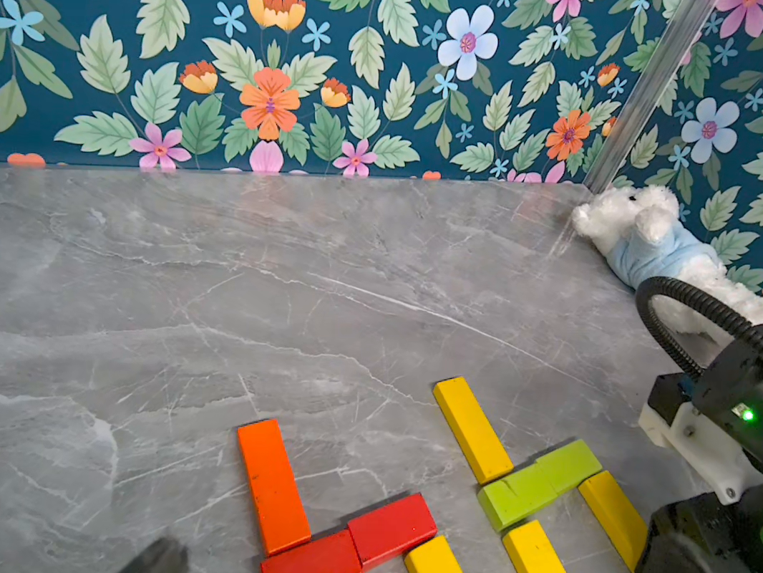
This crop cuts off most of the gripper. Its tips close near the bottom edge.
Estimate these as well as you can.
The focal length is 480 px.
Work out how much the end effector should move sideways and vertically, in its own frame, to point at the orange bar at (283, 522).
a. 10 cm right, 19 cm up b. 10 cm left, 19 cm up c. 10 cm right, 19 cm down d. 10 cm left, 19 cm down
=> d.
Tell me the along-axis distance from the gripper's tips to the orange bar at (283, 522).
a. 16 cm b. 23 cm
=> a.
